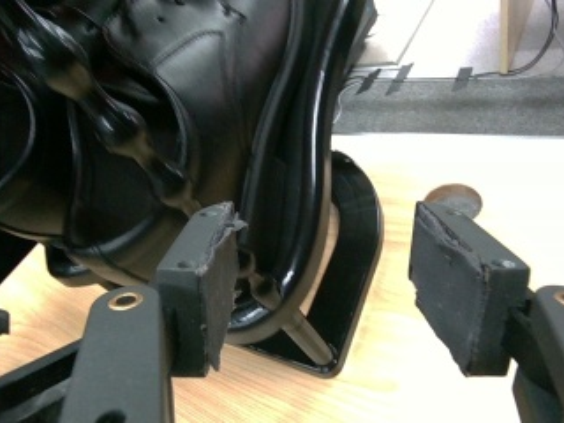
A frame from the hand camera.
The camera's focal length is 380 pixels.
Query: Could you estimate how much farther point x=374, y=333 is from the camera than point x=150, y=106, in centimetres?
Result: By about 10.2 centimetres.
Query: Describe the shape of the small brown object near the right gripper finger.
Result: The small brown object looks round.
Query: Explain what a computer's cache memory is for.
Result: Cache memory keeps frequently used data close to the processor so it can be accessed quickly.
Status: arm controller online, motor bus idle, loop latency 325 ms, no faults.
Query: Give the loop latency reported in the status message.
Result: The reported loop latency is 325 ms.
Query: Calculate the distance from point x=404, y=226 to the spot @ x=187, y=73. In centimetres, please.
Result: Close to 23.3 centimetres.
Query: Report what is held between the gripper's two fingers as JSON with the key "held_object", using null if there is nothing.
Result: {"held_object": null}
Query: Point x=404, y=226: more than 80 centimetres from the lens or not? Answer yes or no.
Result: no
Query: Depth reading at the spot @ x=187, y=73, in centimetres?
Result: It's 18.7 centimetres away.
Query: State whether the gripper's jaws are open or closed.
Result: The gripper's jaws are open.
